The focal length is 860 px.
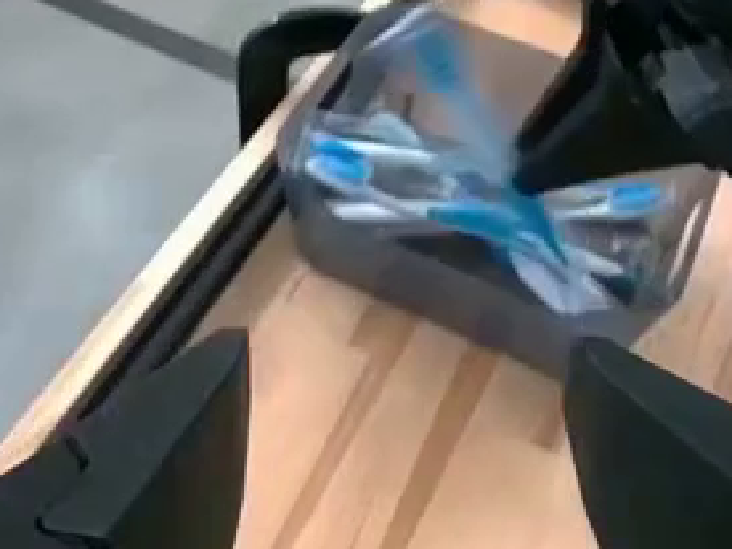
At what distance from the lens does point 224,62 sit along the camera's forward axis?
70.81 inches

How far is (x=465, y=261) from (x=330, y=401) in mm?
96

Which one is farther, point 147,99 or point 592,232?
point 147,99

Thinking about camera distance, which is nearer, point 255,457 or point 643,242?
point 255,457

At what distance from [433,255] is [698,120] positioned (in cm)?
19.0

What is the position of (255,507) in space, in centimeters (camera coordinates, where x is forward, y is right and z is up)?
(38.6, -4.9, -10.4)

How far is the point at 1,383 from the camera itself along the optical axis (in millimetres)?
1352

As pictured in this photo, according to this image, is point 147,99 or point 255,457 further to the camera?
point 147,99

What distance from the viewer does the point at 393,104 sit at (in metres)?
0.500

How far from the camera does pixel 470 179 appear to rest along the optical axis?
1.419 ft

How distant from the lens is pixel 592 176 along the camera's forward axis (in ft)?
1.116

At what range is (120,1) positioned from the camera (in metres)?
1.889

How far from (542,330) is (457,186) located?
0.082 metres

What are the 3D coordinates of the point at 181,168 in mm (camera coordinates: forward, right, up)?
(1628, -353, 203)

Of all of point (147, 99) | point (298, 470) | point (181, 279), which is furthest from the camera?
point (147, 99)

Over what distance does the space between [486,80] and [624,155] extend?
0.168 meters

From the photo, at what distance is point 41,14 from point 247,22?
0.458 metres

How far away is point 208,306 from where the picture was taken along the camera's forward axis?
0.438m

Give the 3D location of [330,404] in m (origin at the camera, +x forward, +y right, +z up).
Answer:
(0.417, -0.018, -0.062)

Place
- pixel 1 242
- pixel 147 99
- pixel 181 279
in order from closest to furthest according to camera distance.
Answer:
1. pixel 181 279
2. pixel 1 242
3. pixel 147 99

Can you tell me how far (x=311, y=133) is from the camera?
409 millimetres

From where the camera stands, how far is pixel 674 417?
3.25 inches

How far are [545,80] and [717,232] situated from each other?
0.134 meters
